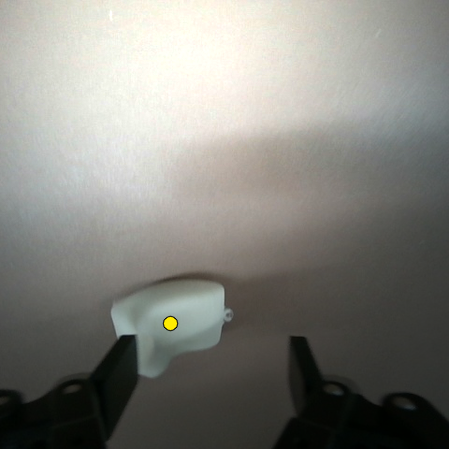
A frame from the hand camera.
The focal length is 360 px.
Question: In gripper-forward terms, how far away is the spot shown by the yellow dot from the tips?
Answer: It's 1.9 cm.

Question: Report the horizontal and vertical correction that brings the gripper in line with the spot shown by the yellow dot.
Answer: 2.2 cm left and 1.3 cm up, roughly.

